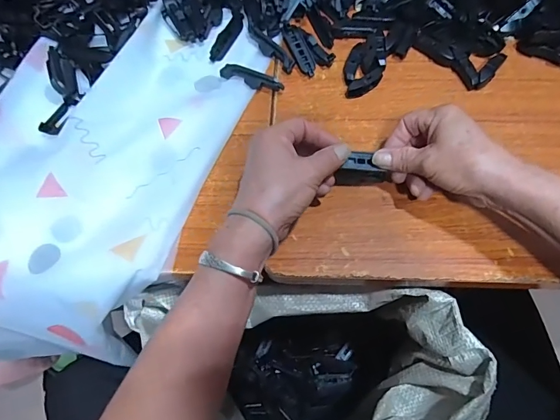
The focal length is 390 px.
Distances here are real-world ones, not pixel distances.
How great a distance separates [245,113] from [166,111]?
0.09 m

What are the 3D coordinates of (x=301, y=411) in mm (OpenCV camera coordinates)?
(36, 336, 634)

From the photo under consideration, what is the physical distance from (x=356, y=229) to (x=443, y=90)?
19.8cm

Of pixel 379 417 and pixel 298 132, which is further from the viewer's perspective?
pixel 379 417

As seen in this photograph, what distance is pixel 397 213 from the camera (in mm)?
387

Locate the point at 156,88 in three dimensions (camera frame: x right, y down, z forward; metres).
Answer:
(-0.139, -0.138, 0.463)

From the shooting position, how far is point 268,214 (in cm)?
30.0

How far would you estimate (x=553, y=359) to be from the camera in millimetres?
447

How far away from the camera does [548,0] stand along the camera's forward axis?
1.381 ft

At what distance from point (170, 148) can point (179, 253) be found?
4.51 inches

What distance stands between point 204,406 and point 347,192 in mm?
235

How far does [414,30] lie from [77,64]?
1.308 ft

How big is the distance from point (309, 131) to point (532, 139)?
0.25 metres

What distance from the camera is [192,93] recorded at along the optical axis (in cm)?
46.1

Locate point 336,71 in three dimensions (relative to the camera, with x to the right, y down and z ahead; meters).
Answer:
(0.069, -0.163, 0.462)

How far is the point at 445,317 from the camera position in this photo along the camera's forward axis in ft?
1.27

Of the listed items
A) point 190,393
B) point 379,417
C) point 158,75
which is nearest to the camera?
point 190,393

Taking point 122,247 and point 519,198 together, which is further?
point 122,247

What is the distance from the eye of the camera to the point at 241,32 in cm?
49.3

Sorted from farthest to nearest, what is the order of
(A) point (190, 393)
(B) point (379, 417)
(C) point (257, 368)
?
(C) point (257, 368)
(B) point (379, 417)
(A) point (190, 393)

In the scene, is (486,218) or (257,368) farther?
(257,368)

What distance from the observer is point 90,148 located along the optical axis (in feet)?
1.36

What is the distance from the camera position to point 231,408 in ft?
1.77
